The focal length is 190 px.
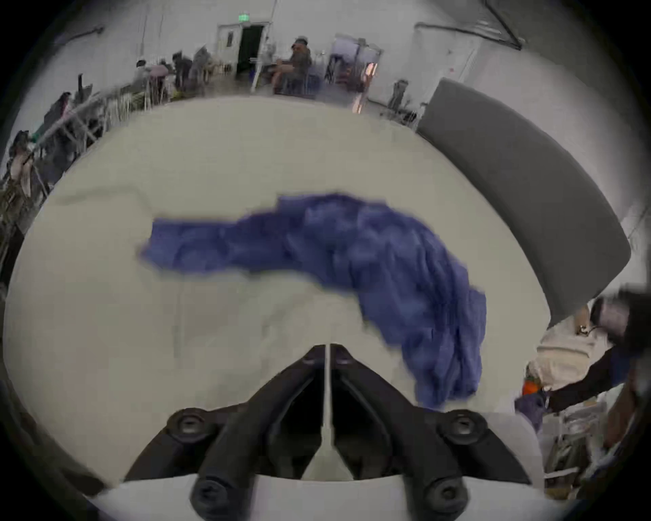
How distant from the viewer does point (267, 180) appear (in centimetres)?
32.7

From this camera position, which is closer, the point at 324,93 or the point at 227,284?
the point at 227,284

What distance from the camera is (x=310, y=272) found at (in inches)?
9.77

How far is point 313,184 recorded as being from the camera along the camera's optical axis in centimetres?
35.5

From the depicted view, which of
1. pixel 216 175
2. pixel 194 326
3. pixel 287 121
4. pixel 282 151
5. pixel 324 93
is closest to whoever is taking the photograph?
pixel 194 326

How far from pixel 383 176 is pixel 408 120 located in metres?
5.32

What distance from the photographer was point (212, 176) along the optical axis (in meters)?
0.30

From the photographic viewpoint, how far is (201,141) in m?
0.37

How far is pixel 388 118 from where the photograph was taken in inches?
155.23

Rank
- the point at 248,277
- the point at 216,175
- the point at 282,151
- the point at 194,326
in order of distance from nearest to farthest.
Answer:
the point at 194,326 → the point at 248,277 → the point at 216,175 → the point at 282,151

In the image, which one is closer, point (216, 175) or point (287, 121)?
point (216, 175)

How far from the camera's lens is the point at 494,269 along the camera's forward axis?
38.6cm

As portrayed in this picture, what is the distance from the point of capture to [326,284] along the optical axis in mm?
245

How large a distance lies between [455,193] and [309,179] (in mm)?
556

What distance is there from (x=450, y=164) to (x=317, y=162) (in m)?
0.90

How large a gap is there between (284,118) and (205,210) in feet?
1.73

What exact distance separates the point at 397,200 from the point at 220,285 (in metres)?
0.39

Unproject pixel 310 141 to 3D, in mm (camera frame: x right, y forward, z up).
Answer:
(-42, 474, 334)

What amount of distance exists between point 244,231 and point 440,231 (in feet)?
1.32

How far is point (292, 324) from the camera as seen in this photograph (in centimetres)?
20.8

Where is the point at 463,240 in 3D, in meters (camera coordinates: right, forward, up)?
(0.348, 0.408, 0.052)

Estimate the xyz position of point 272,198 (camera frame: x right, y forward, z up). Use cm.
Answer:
(-9.0, 30.4, 10.4)

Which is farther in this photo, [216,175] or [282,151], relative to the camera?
[282,151]
